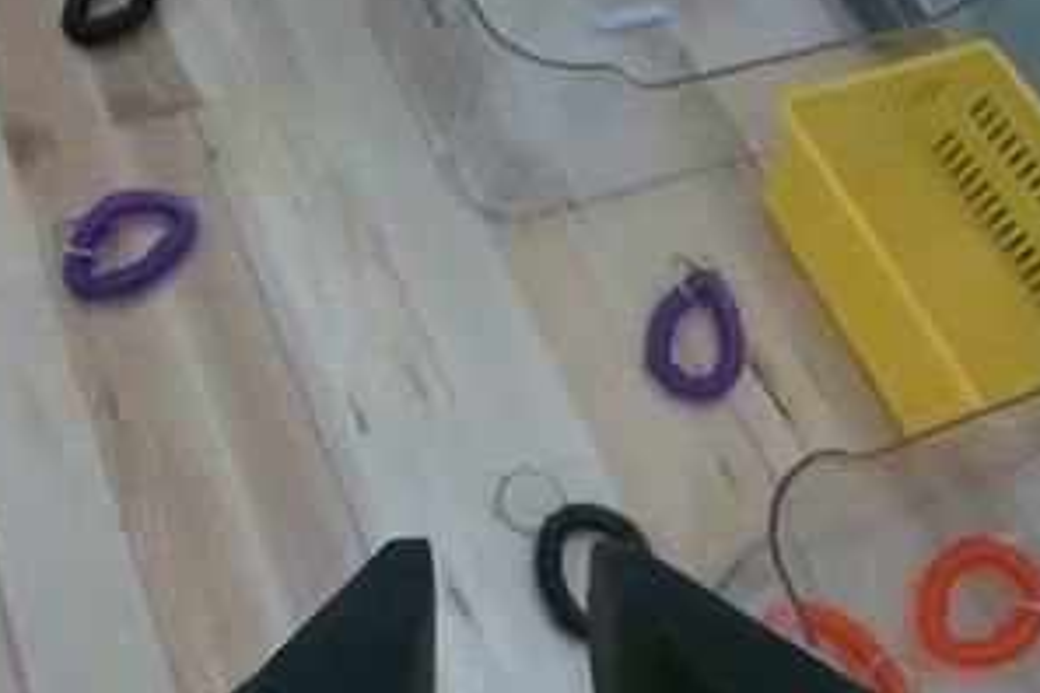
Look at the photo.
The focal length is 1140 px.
the purple keychain seen at 698,295 broader than 6 cm Nope.
Need depth of the purple keychain seen at 698,295 from the camera. [centimetres] 46.7 cm.
Give me the direct distance from the orange-red spring keychain seen at 985,652 to the purple keychain seen at 698,295. [centimetres] 17.1 cm.
